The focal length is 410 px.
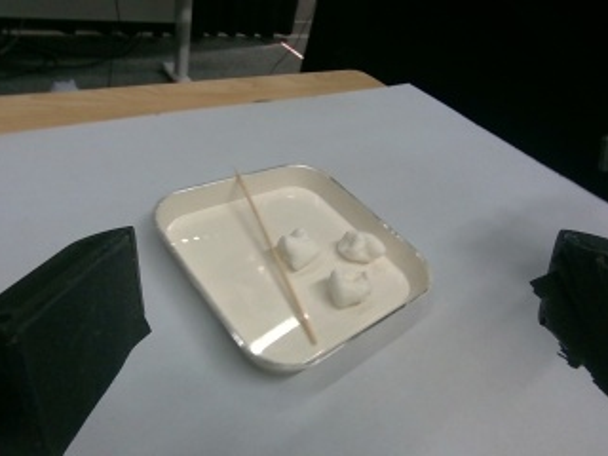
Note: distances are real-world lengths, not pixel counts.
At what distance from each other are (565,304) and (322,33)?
4.691 feet

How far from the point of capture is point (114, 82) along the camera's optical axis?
1.631 m

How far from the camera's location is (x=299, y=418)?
0.204 meters

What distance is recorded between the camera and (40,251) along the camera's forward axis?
23.9 cm

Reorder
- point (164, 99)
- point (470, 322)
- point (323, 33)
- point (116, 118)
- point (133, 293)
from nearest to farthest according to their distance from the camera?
point (133, 293) → point (470, 322) → point (116, 118) → point (164, 99) → point (323, 33)

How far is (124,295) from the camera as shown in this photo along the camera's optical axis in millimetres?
80

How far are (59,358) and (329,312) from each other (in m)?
0.205

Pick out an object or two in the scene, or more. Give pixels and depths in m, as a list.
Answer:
- thin wooden skewer [272, 249]: 0.282 m
- tray [213, 249]: 0.273 m

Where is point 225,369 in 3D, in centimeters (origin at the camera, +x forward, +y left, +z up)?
(21.5, 4.1, -7.4)

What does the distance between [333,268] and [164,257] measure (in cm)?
11.2

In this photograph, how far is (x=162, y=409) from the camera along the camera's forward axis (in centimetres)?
19.2

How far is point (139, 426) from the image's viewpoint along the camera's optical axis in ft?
0.604

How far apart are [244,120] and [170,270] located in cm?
21.2

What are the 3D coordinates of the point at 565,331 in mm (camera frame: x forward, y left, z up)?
(80, -51, -20)

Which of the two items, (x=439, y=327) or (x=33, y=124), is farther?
(x=33, y=124)

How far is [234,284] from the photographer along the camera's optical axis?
0.256 meters

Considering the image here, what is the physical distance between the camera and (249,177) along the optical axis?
0.316 metres

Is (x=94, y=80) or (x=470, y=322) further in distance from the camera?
(x=94, y=80)
